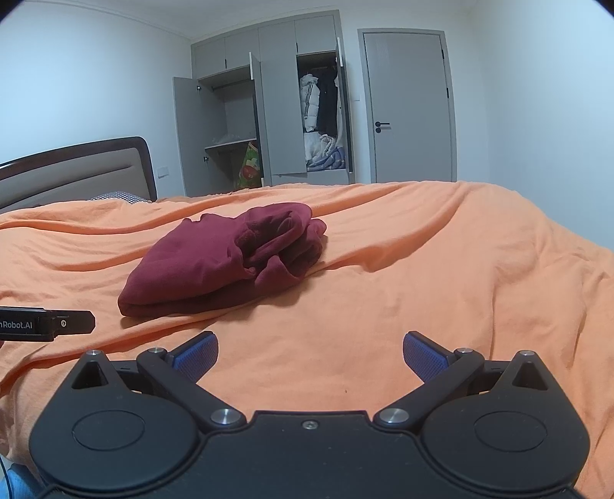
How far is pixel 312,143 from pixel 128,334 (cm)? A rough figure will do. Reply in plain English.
The actual distance between pixel 312,143 and pixel 128,334 is close to 294 cm.
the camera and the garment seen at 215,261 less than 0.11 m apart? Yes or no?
No.
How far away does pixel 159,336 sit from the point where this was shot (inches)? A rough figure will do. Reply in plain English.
The depth of pixel 159,336 is 10 in.
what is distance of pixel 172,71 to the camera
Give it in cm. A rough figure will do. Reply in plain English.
From the lens, pixel 172,71 is about 231 cm away.
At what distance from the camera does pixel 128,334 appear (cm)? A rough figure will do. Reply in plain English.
The camera sees pixel 128,334 at a depth of 24 cm.
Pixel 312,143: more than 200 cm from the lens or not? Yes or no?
Yes.
